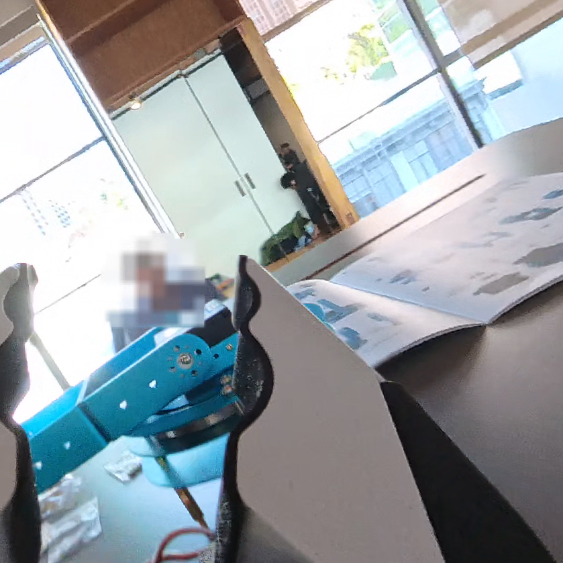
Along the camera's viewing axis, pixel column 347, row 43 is 4.02 metres out.
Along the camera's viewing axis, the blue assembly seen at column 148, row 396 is 0.24 metres out.
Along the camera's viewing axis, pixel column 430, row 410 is 0.30 metres out.
